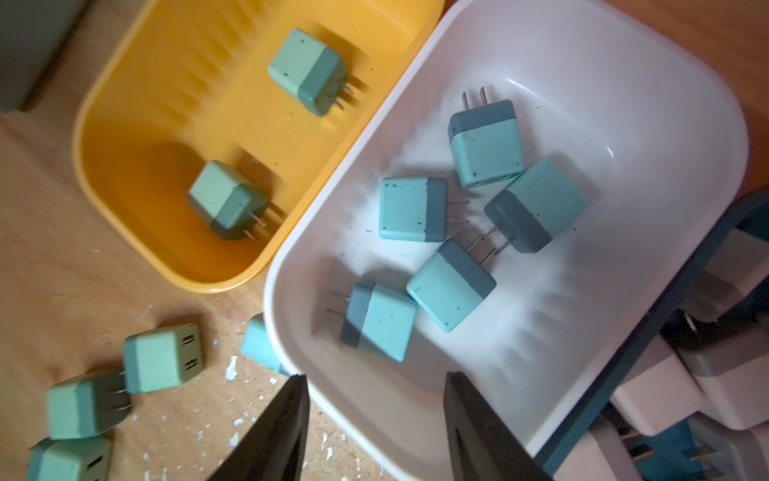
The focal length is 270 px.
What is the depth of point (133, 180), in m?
0.198
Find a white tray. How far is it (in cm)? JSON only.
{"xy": [626, 111], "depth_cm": 16.8}
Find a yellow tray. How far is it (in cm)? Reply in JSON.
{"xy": [185, 102], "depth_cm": 22.4}
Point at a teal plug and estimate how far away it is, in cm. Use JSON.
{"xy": [308, 69], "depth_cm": 19.5}
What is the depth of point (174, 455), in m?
0.226
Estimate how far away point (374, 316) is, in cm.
18.1
